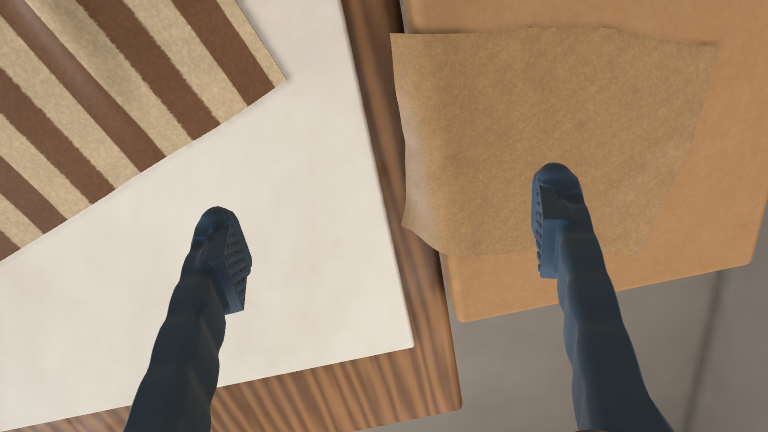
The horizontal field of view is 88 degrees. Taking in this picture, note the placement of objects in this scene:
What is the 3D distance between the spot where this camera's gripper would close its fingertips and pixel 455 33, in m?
0.138

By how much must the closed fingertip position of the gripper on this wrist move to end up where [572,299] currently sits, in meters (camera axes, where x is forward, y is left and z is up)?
(-0.075, -0.048, -0.021)

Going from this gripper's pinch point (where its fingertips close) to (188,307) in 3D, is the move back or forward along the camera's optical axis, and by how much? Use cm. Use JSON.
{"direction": "back", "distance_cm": 5.5}

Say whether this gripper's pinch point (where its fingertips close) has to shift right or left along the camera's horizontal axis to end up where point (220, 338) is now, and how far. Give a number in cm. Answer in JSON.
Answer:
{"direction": "left", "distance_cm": 5.4}

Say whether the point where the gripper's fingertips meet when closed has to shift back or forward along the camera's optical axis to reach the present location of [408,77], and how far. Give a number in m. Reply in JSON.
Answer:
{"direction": "forward", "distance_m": 0.082}

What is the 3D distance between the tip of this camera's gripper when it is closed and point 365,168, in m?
0.146

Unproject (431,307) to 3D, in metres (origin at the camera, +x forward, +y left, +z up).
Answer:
(0.393, -0.047, -0.090)

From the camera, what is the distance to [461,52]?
0.248 metres

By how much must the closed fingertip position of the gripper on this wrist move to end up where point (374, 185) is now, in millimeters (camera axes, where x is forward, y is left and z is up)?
(147, 8, 25)

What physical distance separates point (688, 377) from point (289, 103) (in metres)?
1.953

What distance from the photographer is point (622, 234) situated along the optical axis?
12.52 inches

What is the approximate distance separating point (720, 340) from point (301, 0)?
1.806 m

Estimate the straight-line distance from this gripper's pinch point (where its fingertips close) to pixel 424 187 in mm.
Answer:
126

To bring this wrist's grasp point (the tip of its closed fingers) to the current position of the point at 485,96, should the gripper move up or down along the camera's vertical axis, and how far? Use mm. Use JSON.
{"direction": "up", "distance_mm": 79}

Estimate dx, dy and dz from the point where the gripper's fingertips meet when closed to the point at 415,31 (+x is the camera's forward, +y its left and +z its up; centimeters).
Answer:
(7.0, -1.9, 11.4)

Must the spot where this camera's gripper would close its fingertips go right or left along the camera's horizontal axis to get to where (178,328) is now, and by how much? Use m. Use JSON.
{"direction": "left", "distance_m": 0.058}

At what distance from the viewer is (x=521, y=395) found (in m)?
1.556

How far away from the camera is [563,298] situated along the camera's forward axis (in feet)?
0.394

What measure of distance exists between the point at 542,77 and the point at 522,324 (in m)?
1.286

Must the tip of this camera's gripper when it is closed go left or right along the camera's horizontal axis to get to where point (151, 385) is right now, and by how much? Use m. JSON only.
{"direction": "left", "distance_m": 0.055}
